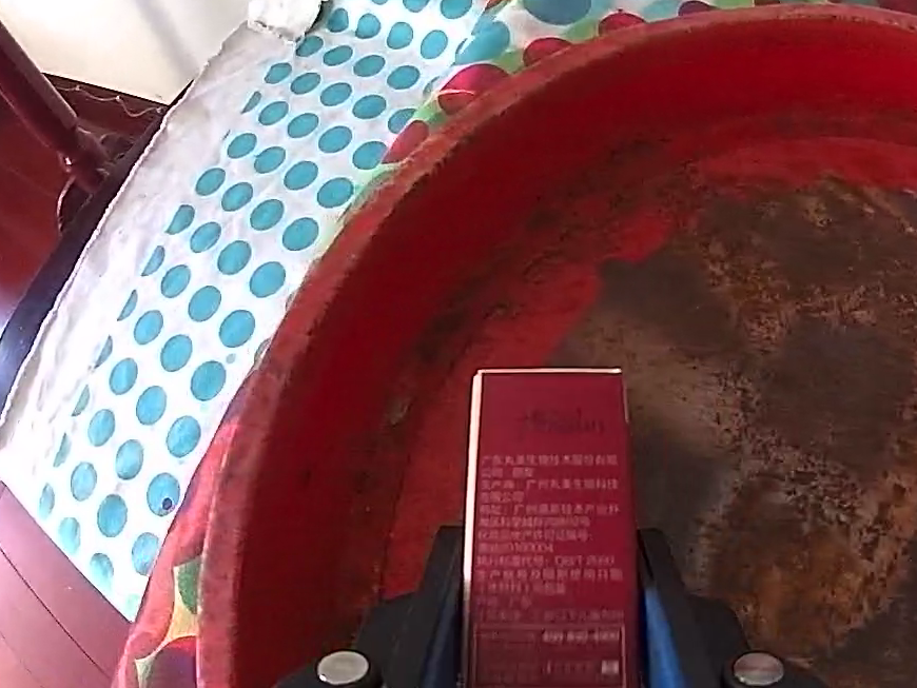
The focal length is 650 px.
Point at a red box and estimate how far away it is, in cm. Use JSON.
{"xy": [548, 512], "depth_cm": 11.4}
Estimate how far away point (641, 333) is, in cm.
16.6
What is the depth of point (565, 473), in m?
0.118
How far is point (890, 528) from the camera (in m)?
0.142
